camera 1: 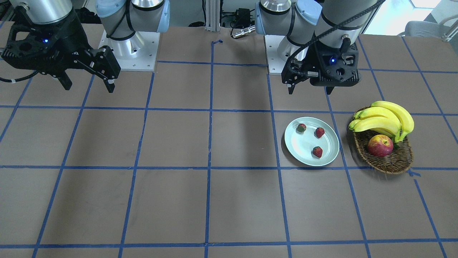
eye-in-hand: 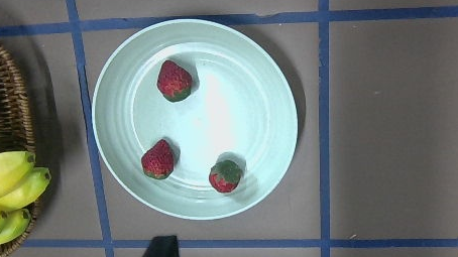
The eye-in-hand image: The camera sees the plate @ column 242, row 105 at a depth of 46.0 cm.
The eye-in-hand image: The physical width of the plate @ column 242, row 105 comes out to 19.7 cm.
